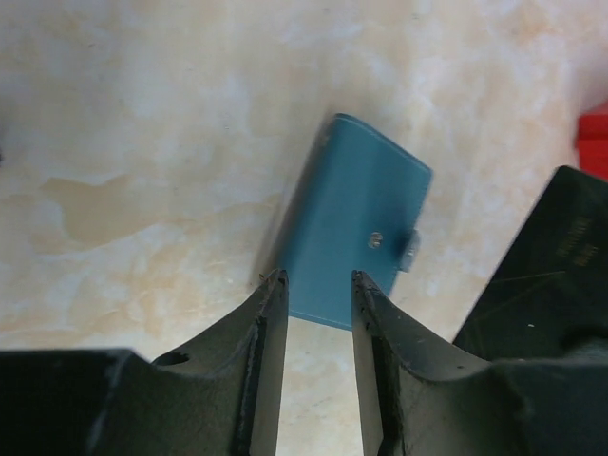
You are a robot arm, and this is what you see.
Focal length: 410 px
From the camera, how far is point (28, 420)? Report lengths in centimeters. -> 3.1 centimetres
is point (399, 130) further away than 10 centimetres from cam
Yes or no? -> Yes
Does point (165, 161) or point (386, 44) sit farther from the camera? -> Point (386, 44)
